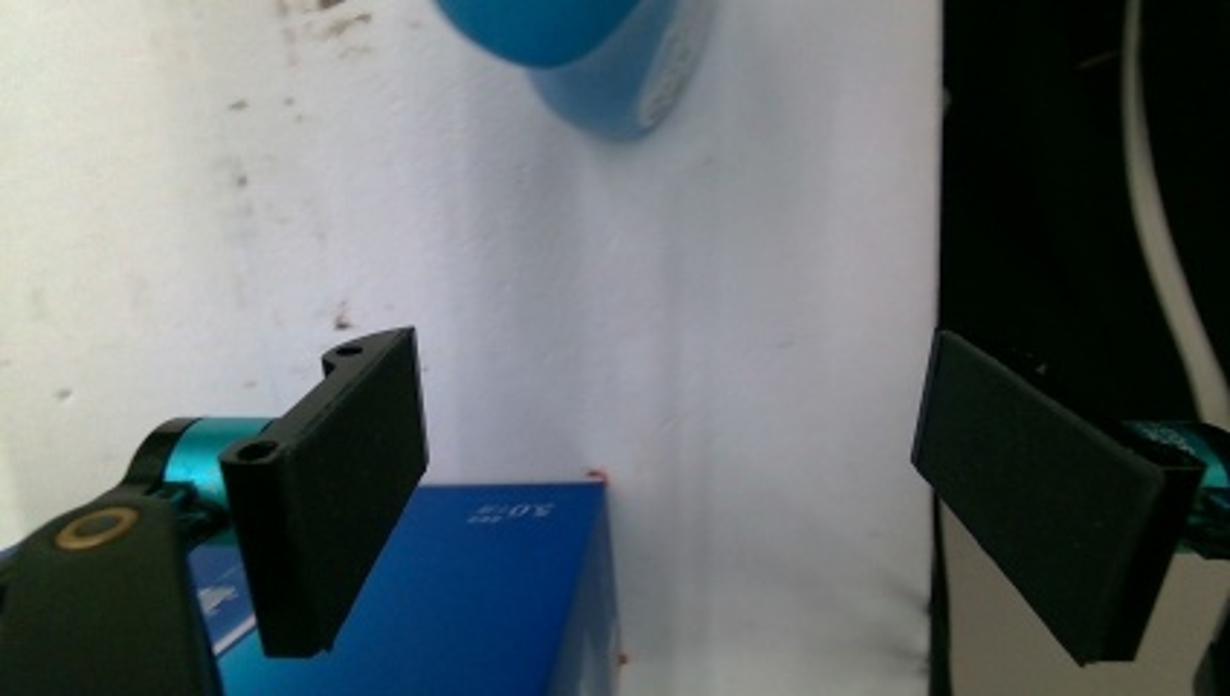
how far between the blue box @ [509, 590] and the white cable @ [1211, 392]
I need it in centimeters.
The direct distance between the blue box @ [509, 590] and the white cable @ [1211, 392] works out to 37.0 centimeters.
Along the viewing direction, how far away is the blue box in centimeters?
The blue box has a depth from the camera of 20.8 centimeters.
